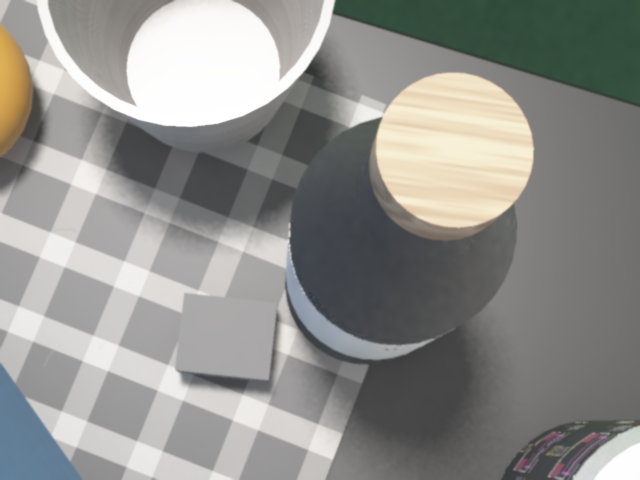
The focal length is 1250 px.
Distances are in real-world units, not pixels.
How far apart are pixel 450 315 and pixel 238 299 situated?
0.140 meters

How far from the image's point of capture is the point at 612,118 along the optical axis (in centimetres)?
48.1

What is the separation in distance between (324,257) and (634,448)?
11.2 cm

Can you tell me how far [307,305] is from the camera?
0.363 meters

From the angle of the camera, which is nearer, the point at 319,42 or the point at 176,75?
the point at 319,42

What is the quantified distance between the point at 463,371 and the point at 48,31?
0.197 m

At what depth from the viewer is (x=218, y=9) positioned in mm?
475

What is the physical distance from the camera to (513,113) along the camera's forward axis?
0.239 meters

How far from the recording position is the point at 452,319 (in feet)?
1.049

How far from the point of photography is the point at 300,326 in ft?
1.464

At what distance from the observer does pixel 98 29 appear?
0.431 metres

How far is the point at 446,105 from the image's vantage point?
238 mm

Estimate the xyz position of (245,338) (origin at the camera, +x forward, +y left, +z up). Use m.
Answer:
(0.441, 0.026, -0.035)

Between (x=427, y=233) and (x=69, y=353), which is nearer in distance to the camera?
(x=427, y=233)

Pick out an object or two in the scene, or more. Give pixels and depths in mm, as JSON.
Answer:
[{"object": "block", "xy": [226, 337], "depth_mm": 441}]

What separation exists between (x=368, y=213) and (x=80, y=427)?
22.0 cm

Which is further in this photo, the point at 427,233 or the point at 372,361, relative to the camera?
the point at 372,361

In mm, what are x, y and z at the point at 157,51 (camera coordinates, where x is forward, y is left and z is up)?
(471, 61, 71)
